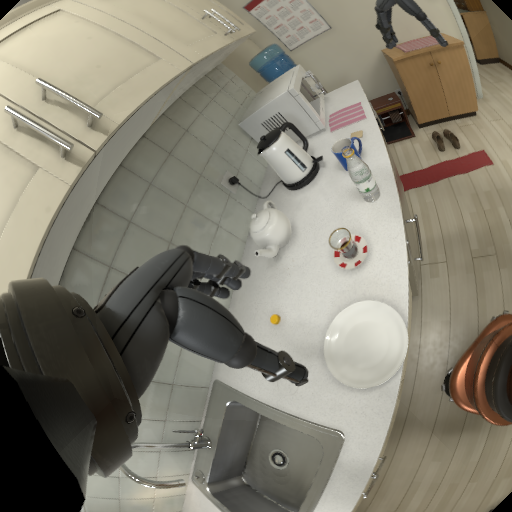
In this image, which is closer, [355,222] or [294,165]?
[355,222]

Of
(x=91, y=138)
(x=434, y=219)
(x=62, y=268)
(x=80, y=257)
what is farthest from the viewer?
(x=434, y=219)

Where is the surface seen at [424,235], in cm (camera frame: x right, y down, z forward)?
(115.4, -14.0, 110.7)

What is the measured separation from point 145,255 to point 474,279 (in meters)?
1.656

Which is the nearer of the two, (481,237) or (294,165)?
(294,165)

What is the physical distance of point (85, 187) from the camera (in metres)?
0.295

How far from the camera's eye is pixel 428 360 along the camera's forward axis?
2.625ft

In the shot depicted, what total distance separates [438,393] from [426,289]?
0.643 meters

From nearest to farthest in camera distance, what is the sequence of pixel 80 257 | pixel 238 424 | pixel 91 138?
pixel 91 138 → pixel 80 257 → pixel 238 424

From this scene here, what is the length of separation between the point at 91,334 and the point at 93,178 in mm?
444

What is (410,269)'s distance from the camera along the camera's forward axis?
2.352ft

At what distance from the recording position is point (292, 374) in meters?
0.105

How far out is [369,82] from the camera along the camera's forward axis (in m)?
1.355

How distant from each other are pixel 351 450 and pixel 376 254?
478 mm

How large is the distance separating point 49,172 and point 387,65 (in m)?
2.460

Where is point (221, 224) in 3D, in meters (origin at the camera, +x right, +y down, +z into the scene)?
(-0.136, -0.124, 0.814)

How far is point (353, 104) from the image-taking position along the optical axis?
77.4 cm

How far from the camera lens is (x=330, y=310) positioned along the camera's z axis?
50.0cm

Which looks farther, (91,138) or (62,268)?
(62,268)

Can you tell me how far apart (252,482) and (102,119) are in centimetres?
120.4

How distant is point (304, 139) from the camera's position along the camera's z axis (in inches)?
29.89

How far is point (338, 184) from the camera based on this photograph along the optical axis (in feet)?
2.153

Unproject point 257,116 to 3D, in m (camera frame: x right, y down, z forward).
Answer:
(0.007, -0.672, 0.856)
